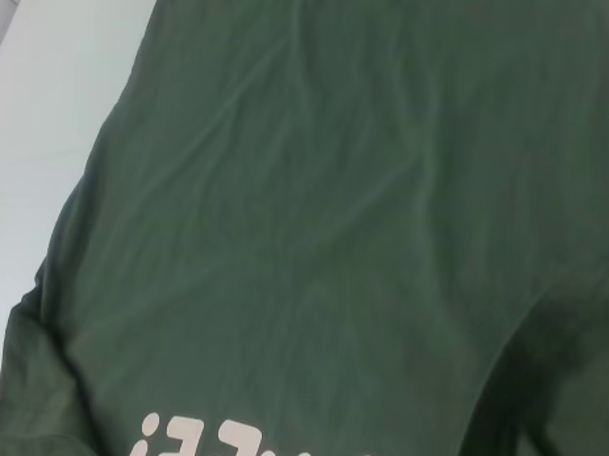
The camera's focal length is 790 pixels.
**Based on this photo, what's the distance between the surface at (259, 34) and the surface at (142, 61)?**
13.3 centimetres

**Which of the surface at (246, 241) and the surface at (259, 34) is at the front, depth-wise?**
The surface at (246, 241)

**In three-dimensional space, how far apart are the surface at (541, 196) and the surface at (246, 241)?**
18.0 centimetres

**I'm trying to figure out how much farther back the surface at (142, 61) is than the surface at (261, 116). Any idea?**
13.4 centimetres

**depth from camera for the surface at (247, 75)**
54.6 centimetres

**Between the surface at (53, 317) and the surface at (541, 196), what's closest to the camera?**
The surface at (541, 196)

